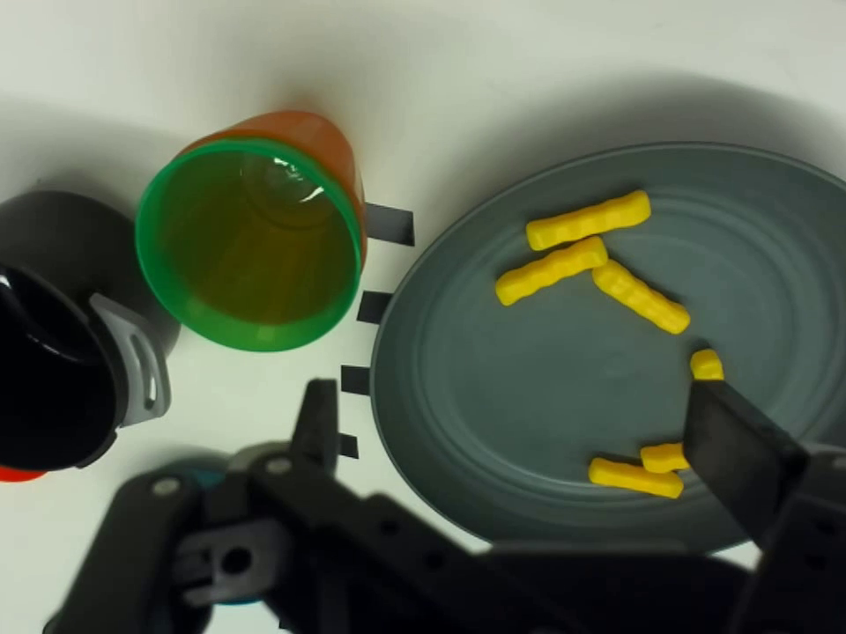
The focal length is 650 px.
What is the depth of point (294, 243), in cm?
28.7
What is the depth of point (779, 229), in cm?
27.6
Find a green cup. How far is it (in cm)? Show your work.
Pixel: (275, 335)
Opposite edges: (223, 130), (287, 349)
Span in pixels = sqrt((287 - 223)^2 + (349 - 130)^2) = 228 px
Actual span: about 8.4 cm
Distance = focal length * actual span / span in pixels = 650 * 8.4 / 228 = 23.9 cm
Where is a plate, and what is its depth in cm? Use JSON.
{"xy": [566, 378], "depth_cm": 34.3}
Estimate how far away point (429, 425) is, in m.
0.35
